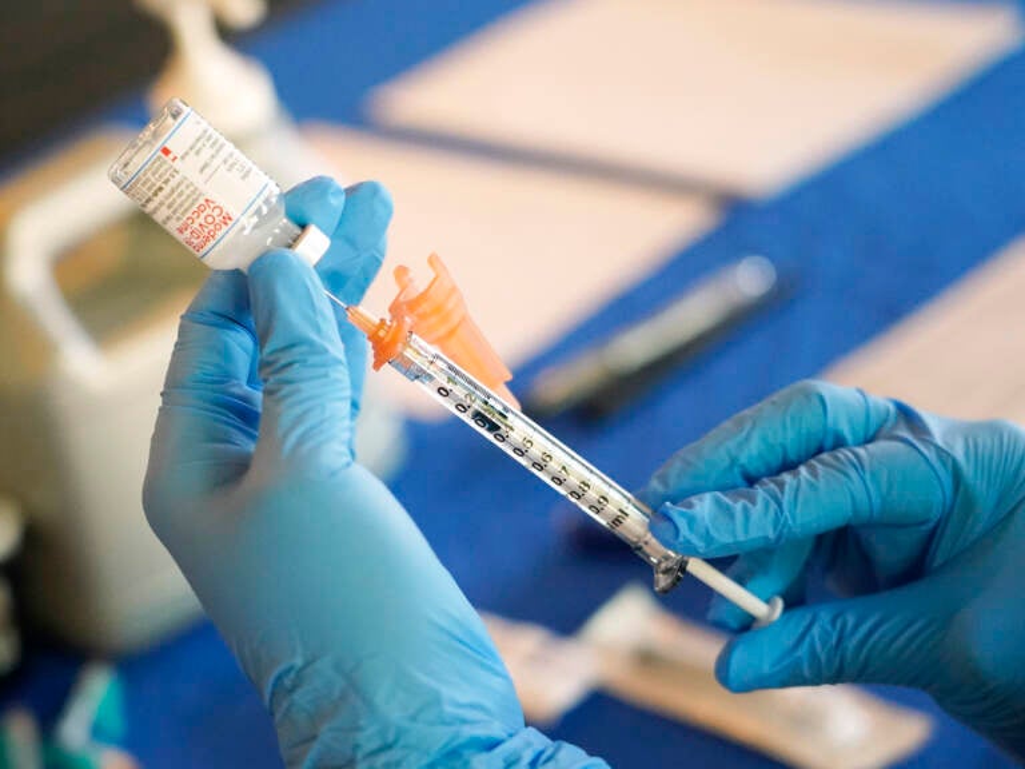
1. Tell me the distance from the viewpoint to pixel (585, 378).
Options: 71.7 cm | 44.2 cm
71.7 cm
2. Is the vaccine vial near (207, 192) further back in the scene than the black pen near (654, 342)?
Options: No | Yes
No
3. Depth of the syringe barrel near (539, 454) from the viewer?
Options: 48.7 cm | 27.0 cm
48.7 cm
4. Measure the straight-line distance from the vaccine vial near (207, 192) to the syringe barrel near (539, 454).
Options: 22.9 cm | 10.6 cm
10.6 cm
